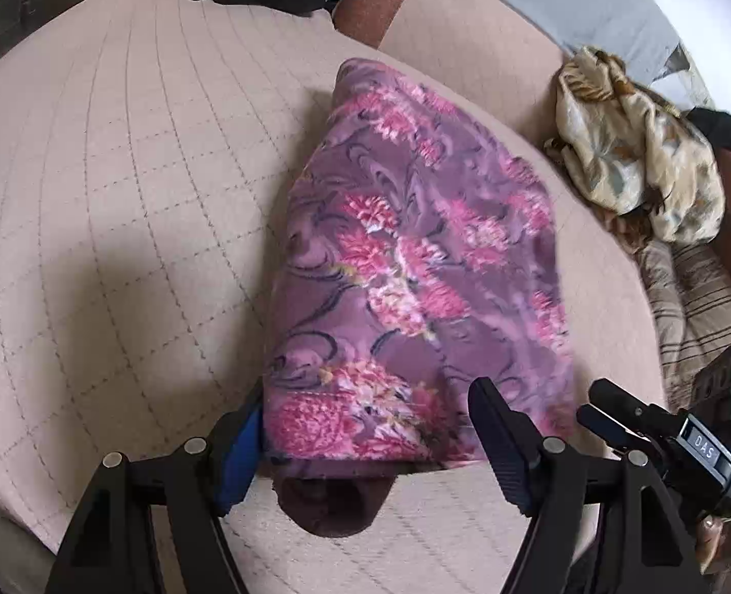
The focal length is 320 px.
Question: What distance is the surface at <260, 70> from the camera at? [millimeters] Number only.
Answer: 232

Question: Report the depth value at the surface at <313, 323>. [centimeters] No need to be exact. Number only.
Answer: 10

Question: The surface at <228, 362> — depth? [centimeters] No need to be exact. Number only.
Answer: 13

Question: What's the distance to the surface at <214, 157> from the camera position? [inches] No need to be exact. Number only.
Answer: 7

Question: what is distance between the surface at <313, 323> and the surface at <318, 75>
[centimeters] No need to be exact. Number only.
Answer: 29

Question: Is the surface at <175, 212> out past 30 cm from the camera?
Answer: No.

